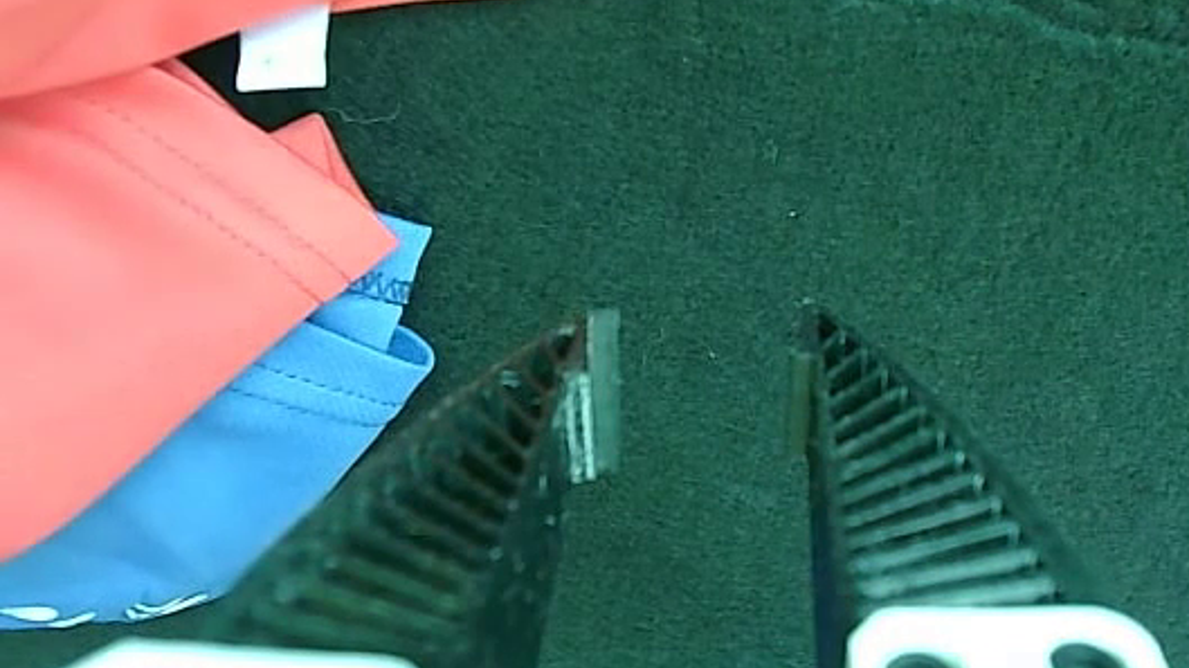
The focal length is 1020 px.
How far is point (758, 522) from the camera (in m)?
0.262
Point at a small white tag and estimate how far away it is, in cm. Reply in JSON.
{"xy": [282, 50], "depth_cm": 19.3}
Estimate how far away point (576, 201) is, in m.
0.222
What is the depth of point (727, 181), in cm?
22.3
